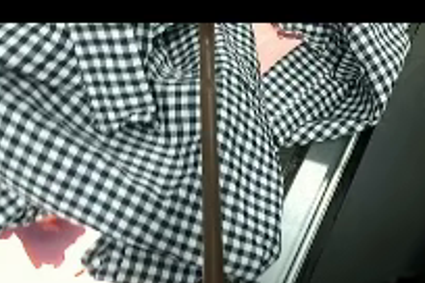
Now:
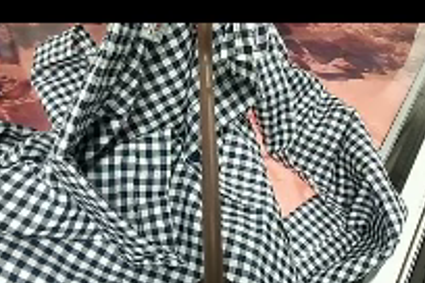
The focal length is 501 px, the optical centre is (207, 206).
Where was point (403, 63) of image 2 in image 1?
out of view
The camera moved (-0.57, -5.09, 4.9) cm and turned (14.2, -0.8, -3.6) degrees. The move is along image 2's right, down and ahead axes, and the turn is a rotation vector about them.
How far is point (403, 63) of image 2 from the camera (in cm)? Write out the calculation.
Match in image 1: out of view, so can't triangulate
Estimated depth ≈ 68.8 cm
